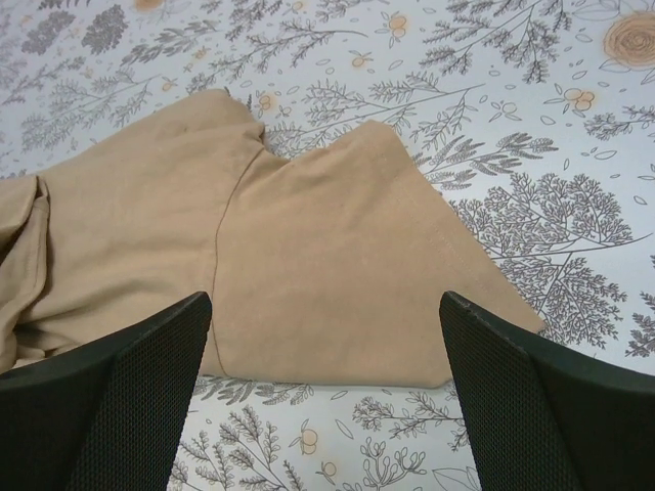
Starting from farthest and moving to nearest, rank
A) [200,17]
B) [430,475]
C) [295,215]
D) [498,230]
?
[200,17]
[295,215]
[498,230]
[430,475]

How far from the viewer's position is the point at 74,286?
0.29 m

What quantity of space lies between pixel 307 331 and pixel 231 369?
5.1 centimetres

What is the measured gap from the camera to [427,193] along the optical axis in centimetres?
25.4

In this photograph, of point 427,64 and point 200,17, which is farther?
point 200,17

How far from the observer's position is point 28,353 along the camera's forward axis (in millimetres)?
283

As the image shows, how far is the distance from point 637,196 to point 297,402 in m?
0.23

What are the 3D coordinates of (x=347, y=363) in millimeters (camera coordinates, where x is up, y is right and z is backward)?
(-67, 12, -239)

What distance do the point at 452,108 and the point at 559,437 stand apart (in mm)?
236

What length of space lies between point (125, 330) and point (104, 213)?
8.94 inches

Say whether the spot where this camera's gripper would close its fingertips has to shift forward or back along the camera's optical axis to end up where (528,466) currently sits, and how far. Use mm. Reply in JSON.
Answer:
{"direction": "back", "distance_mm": 66}

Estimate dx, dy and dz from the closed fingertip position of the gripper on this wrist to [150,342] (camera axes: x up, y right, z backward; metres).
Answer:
(-0.004, -0.043, 0.050)

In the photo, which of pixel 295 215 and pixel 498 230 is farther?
pixel 295 215

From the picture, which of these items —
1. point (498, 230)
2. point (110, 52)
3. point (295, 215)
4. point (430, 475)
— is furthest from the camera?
point (110, 52)

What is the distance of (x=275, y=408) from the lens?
9.61 inches

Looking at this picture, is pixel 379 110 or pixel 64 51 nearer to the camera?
pixel 379 110

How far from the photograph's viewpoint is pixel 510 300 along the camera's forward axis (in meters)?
0.22

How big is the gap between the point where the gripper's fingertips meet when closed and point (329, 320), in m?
0.10

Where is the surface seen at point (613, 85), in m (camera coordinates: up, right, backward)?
(0.099, 0.172, -0.239)

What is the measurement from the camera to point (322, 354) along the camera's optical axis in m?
0.24

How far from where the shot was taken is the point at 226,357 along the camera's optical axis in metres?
0.24

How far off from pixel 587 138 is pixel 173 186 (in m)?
0.27

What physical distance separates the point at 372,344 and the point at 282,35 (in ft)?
0.86

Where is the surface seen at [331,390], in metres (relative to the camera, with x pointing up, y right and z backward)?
(-0.083, 0.002, -0.238)

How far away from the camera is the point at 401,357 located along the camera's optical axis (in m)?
0.23

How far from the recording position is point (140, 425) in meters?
0.10

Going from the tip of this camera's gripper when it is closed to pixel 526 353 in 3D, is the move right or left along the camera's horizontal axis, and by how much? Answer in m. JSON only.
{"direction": "right", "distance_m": 0.045}
